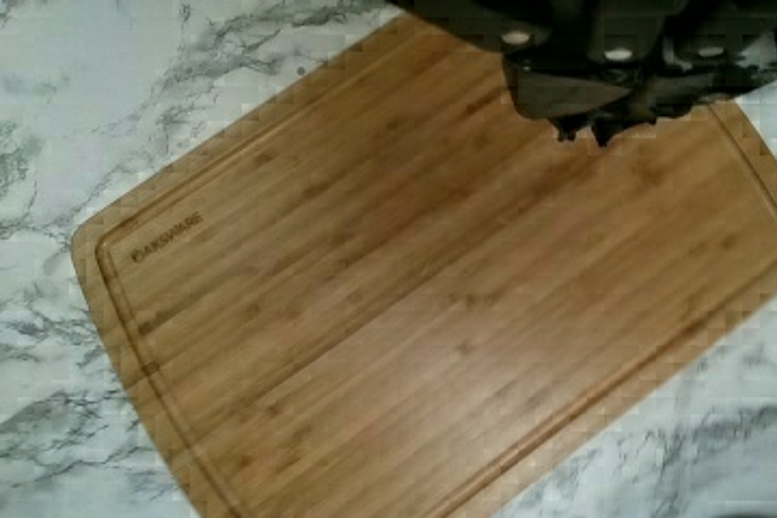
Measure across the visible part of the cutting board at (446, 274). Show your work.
True size ≈ 29.5 cm
Edges: (314, 73), (564, 454)
Apparent size = √((564 - 314)² + (454 - 73)²) = 456 px
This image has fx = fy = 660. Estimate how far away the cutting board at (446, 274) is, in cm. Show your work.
Distance = focal length · true size / apparent size = 660 · 29.5 / 456 = 42.7 cm
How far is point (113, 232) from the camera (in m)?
0.434
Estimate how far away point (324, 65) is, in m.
0.451
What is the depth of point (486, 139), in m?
0.438
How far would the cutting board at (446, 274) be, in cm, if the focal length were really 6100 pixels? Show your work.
Distance = focal length · true size / apparent size = 6100 · 29.5 / 456 = 394.6 cm
